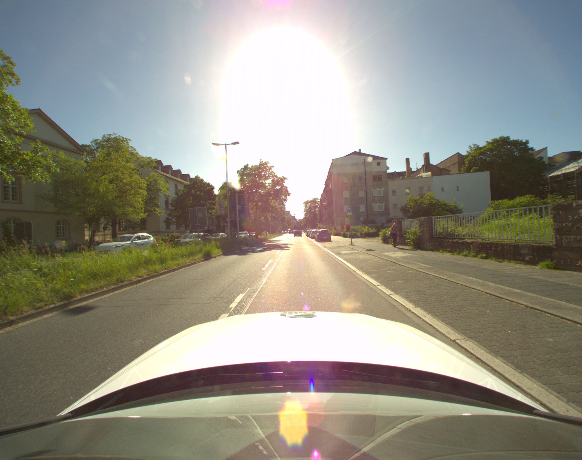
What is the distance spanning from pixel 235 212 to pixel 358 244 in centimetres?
1384

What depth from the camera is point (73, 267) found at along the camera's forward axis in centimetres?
568

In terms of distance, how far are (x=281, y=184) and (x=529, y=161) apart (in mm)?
54959

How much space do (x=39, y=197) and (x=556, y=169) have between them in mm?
93807

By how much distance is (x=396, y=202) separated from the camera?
53.7 meters

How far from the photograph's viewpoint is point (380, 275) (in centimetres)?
705

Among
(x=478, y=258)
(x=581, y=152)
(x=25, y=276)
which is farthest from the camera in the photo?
(x=581, y=152)

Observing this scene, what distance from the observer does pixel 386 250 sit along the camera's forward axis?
12.8m

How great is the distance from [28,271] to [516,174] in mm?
69231

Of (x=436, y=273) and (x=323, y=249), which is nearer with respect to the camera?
(x=436, y=273)

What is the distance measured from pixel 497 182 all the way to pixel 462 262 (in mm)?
58713

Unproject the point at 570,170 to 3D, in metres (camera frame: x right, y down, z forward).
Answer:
(59.72, -12.39, 47.14)

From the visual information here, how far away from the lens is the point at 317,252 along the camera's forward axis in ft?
48.0

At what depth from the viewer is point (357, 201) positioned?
54.7 metres

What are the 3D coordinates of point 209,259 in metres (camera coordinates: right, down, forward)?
(-4.73, 1.69, 11.99)

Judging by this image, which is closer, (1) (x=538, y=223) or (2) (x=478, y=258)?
(1) (x=538, y=223)

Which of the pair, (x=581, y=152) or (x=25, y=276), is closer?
(x=25, y=276)

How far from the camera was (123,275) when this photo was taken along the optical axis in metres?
6.39

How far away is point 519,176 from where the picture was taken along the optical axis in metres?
46.8

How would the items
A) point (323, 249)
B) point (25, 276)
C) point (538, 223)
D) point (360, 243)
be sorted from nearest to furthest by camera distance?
point (25, 276)
point (538, 223)
point (323, 249)
point (360, 243)

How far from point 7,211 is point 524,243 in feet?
126

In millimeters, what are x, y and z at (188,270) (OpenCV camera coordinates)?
(-4162, 1620, 8523)

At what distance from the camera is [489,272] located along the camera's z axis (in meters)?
6.29
